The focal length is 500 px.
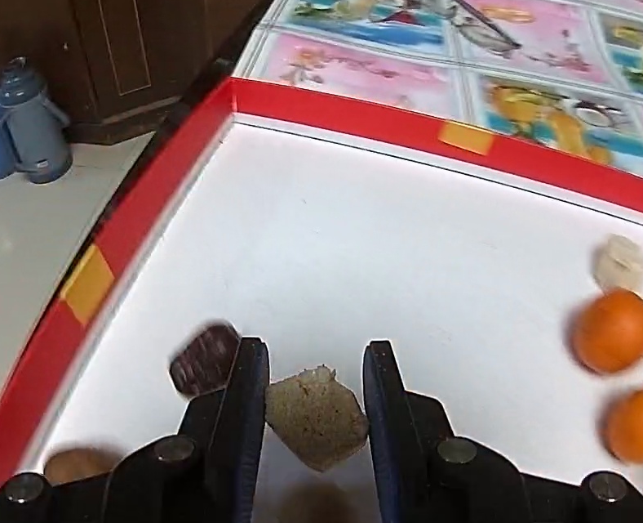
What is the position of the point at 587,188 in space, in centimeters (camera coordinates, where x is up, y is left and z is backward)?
(3.4, -13.3, -22.5)

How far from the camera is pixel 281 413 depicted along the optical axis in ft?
0.39

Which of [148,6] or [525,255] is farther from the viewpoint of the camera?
[148,6]

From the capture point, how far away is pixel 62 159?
1281 millimetres

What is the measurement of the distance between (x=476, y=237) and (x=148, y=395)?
0.485 ft

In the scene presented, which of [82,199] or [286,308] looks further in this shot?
[82,199]

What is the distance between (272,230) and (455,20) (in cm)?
28.3

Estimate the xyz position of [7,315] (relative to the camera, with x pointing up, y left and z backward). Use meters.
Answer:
(-0.137, 0.728, -1.007)

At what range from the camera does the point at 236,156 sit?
0.775 feet

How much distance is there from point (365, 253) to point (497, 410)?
0.08 m

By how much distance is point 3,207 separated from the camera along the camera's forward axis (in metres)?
1.21

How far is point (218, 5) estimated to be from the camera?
115.0cm

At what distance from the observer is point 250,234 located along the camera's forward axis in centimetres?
20.6

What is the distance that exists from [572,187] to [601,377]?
10.0 cm

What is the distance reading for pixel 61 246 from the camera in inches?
44.98

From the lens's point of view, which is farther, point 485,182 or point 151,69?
point 151,69

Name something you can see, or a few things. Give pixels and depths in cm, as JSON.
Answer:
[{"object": "rough tan chunk", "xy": [317, 416], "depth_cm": 11.7}, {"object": "red tray", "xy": [451, 131], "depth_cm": 22.7}, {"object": "round brown nut", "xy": [73, 465], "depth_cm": 12.2}]

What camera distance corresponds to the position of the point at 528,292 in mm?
196
